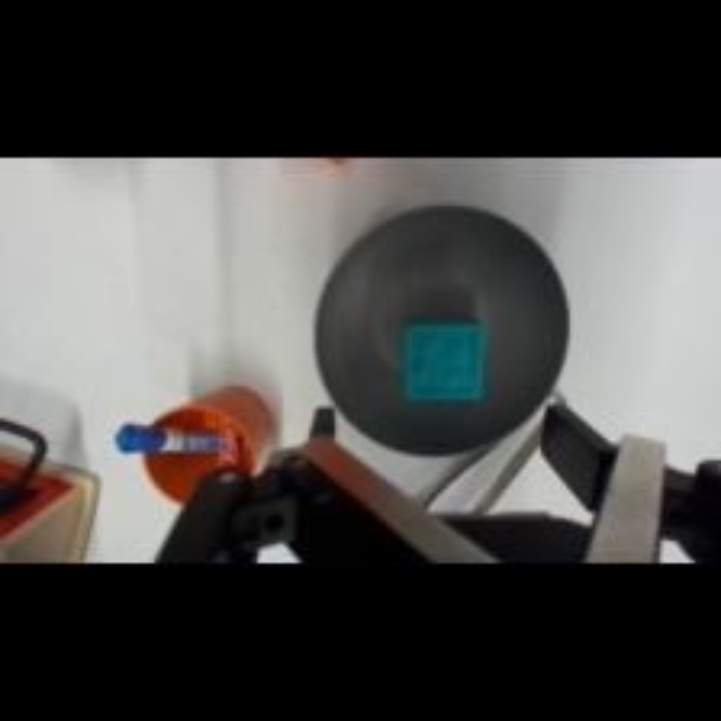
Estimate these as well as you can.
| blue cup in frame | NO. |
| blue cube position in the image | <439, 362> |
